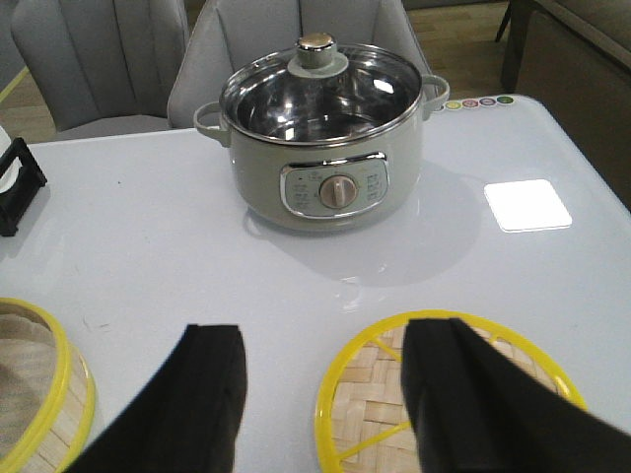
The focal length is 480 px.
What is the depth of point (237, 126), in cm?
52.8
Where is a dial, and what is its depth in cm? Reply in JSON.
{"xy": [338, 189], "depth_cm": 51.6}
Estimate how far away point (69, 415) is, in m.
0.407
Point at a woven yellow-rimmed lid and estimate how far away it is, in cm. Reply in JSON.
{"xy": [365, 434], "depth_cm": 38.7}
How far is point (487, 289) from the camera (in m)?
0.519
